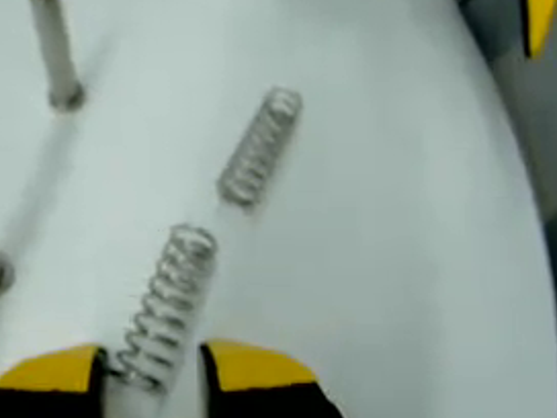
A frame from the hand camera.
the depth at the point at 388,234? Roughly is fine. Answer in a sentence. Seen from the camera, the point at 388,234 lies at a depth of 16 centimeters.
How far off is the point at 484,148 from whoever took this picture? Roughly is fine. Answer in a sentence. From the viewpoint of this photo, the point at 484,148 is 20 centimeters away.
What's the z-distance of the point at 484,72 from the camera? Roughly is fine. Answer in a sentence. In camera coordinates, the point at 484,72 has a depth of 24 centimeters.
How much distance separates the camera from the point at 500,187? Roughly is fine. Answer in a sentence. The camera sees the point at 500,187 at a depth of 19 centimeters.
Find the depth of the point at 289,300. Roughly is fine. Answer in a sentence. The z-distance from the camera to the point at 289,300 is 14 centimeters.
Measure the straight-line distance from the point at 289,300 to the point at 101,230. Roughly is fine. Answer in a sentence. The vector from the point at 289,300 to the point at 101,230 has a length of 7 centimeters.
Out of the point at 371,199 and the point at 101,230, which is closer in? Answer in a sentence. Of the two, the point at 371,199 and the point at 101,230, the one nearest the camera is the point at 101,230.
